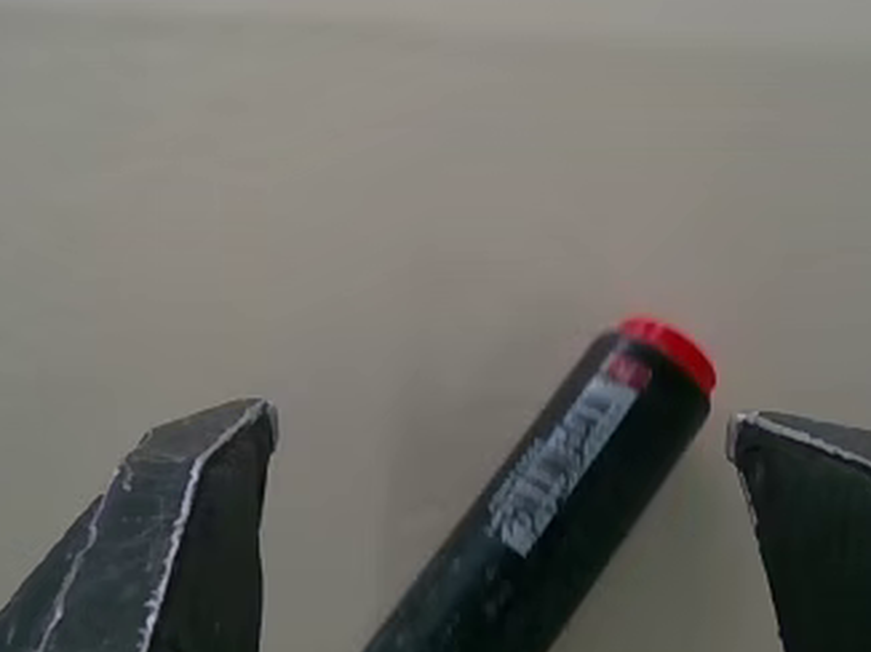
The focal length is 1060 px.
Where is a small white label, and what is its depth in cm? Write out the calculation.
Pixel: (554, 463)
Edge pixels: (501, 538), (613, 378)
Size in the image = sqrt((613 - 501)^2 + (538 - 378)^2) = 195 px
Actual size: about 2.5 cm
Distance from the camera = focal length * actual size / size in the image = 1060 * 2.5 / 195 = 13.6 cm
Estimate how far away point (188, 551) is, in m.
0.071
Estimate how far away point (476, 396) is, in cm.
14.6
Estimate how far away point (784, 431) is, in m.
0.095
